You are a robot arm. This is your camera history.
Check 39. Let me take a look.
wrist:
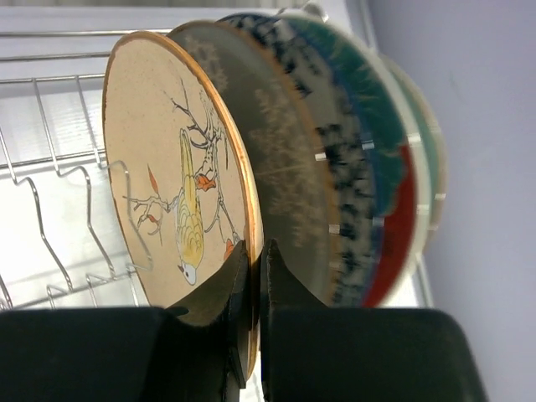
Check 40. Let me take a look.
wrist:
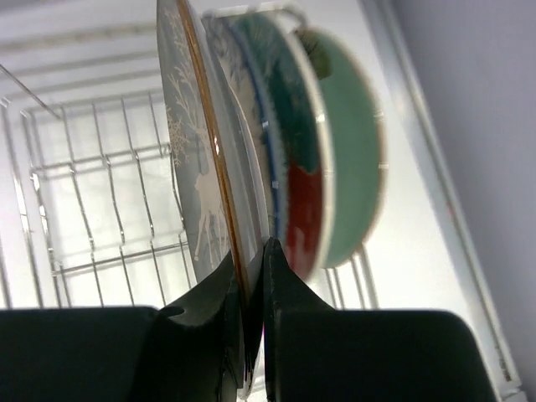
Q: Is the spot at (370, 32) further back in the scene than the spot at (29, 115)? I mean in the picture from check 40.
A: Yep
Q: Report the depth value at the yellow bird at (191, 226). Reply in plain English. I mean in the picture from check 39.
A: Estimated at 186 mm.
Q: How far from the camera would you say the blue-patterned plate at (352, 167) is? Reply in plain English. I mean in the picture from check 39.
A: It's roughly 159 mm from the lens.
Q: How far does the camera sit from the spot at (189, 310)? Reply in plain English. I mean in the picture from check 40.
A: That's 73 mm.
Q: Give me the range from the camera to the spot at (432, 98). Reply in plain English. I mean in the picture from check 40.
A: It's about 433 mm away.
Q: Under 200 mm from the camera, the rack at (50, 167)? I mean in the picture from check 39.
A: Nope
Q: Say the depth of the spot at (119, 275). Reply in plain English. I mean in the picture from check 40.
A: I'd estimate 361 mm.
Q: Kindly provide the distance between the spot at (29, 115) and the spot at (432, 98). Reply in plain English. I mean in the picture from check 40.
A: The distance is about 491 mm.
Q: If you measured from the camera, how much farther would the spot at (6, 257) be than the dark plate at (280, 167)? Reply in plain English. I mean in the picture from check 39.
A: 91 mm more distance.
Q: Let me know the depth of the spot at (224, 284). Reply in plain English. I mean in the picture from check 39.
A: It's about 93 mm away.
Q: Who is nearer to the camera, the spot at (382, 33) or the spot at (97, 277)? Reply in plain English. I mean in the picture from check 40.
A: The spot at (97, 277) is closer.
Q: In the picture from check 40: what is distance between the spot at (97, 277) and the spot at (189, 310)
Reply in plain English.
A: Just about 336 mm.
